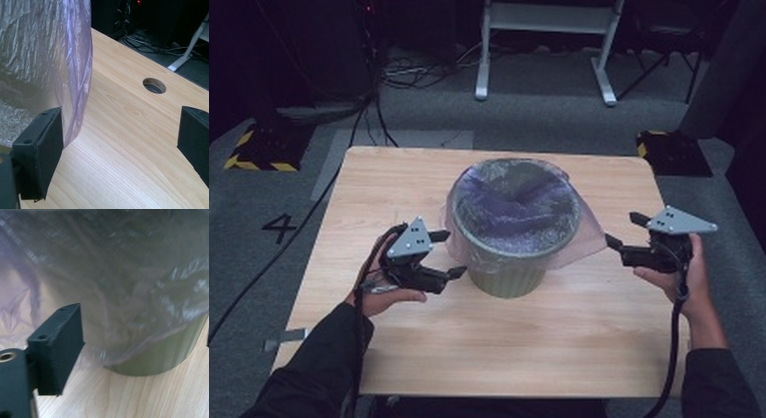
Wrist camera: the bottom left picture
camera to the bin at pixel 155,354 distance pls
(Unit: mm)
The camera is 177 mm from the bin at pixel 155,354.
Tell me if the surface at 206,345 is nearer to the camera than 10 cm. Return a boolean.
False
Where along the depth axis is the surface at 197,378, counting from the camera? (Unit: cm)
Around 20.0 cm.
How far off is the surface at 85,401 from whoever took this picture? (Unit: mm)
I'd say 211 mm.
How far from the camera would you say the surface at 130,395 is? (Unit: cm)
20.4 cm, roughly.
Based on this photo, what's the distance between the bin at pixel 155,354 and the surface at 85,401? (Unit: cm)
approx 9.6 cm
